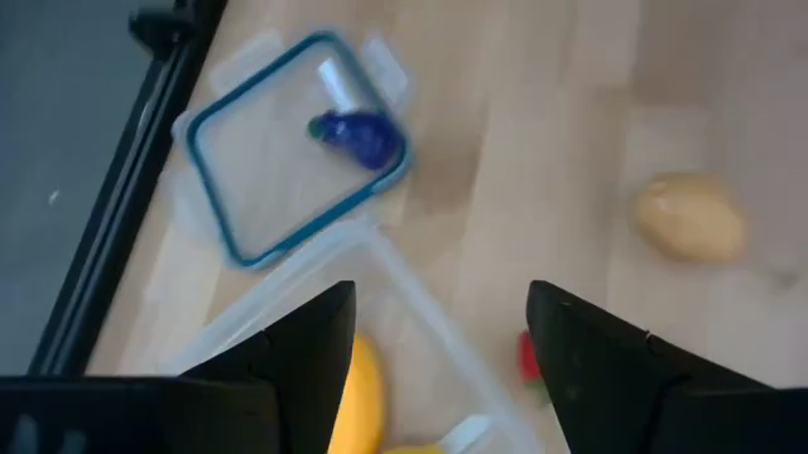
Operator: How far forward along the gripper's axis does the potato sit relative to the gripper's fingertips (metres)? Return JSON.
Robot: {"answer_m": 0.108}
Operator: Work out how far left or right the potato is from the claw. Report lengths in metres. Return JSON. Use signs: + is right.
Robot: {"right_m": 0.138}
